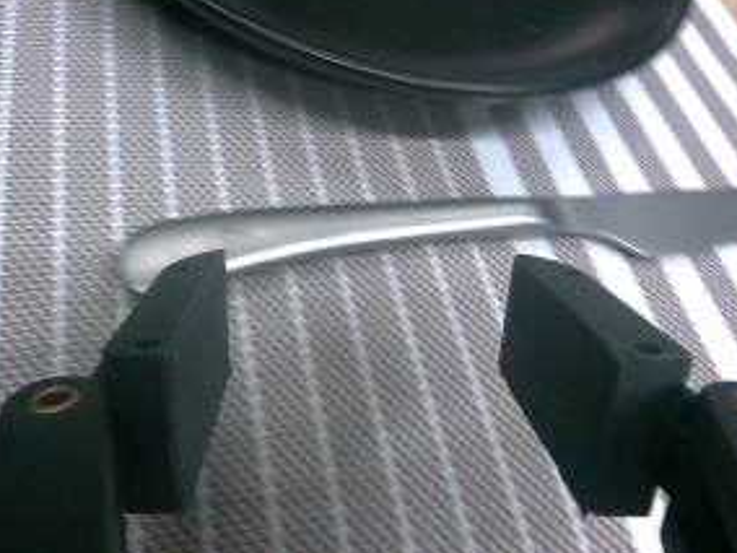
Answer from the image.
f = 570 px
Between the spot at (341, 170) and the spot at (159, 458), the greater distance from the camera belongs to the spot at (341, 170).
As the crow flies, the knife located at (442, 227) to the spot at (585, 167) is 6 centimetres.
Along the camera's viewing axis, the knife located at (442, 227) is 15 centimetres out.
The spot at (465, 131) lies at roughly 17 centimetres from the camera.
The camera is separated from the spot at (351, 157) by 16 centimetres.
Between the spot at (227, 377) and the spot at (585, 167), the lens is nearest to the spot at (227, 377).
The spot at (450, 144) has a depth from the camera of 17 centimetres.
